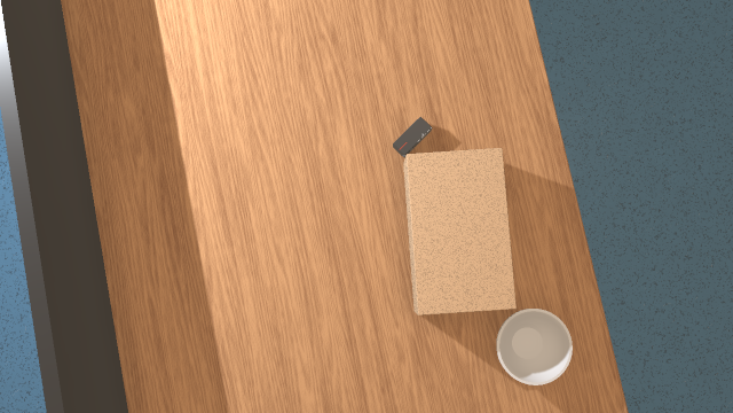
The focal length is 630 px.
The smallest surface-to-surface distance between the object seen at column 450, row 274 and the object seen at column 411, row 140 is 0.9 centimeters.
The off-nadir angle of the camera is 6 deg.
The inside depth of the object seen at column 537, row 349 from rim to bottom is 4.0 centimeters.
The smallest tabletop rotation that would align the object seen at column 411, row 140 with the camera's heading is 49 deg.
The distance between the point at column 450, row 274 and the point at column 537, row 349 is 19.0 centimeters.
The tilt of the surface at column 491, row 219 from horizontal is 0 deg.
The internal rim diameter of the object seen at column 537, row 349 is 9.7 centimeters.
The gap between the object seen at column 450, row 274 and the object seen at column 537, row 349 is 1.1 centimeters.
